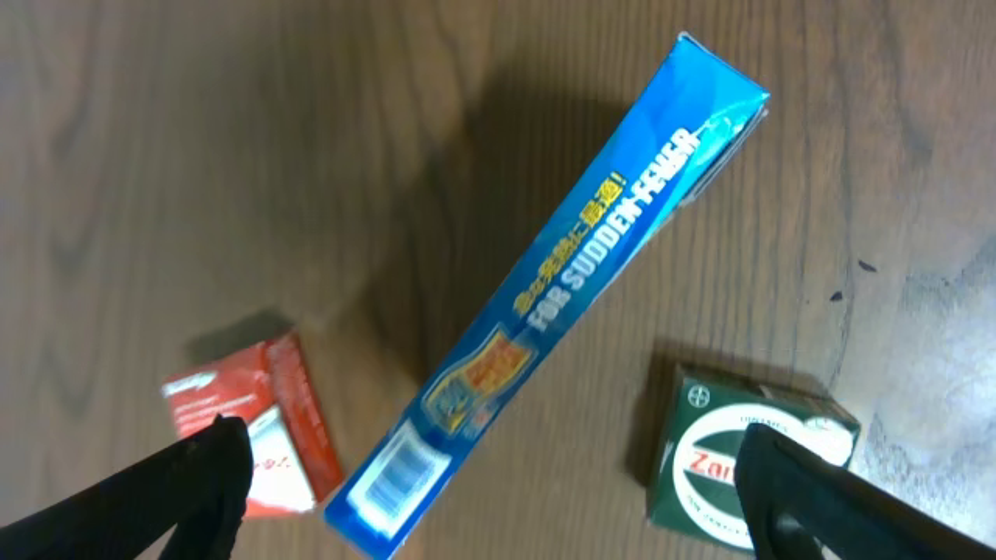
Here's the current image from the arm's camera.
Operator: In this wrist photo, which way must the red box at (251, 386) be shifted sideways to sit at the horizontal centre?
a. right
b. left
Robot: a
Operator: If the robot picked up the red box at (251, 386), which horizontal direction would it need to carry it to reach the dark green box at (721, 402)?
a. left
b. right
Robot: b
